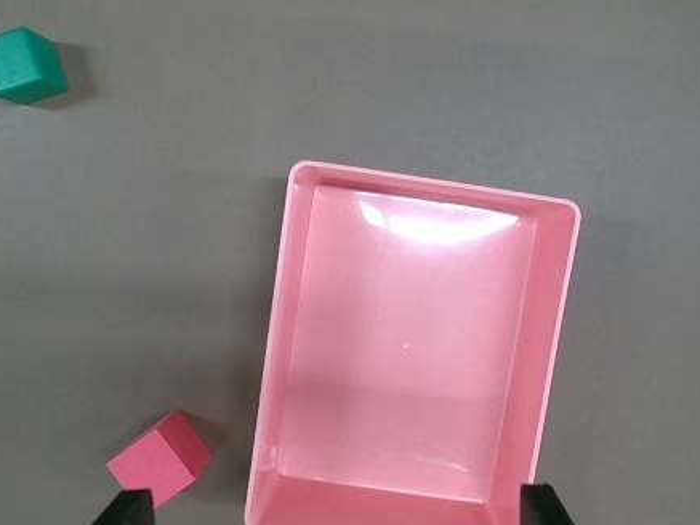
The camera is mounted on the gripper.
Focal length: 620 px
Straight-line distance, the surface at (563, 327) to the bin seen at (393, 504): 0.242 meters.
From the lens, the bin seen at (393, 504) is about 0.601 meters away.
Relative to the camera, the surface at (563, 327) sits at a depth of 0.603 meters.
In this image, the depth of the surface at (335, 432) is roughly 0.622 meters.
The photo places the surface at (95, 343) at a depth of 0.631 meters.
The surface at (58, 520) sits 0.649 meters from the camera.
